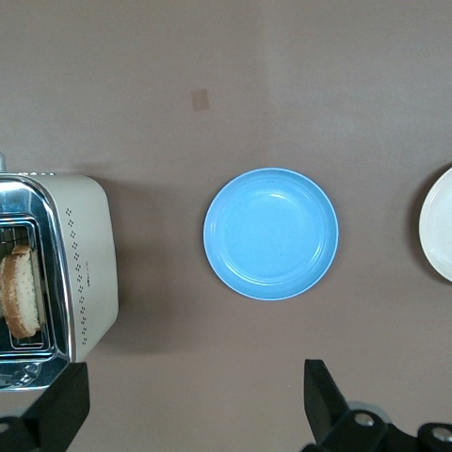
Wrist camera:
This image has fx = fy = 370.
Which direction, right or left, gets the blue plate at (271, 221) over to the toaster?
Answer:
left
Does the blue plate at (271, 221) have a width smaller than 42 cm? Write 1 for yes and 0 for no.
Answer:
1
